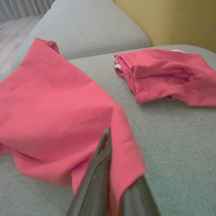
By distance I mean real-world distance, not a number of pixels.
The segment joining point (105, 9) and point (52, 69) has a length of 811 millimetres.
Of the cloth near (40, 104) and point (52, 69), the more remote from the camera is point (52, 69).
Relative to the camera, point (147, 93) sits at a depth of 210 millimetres.
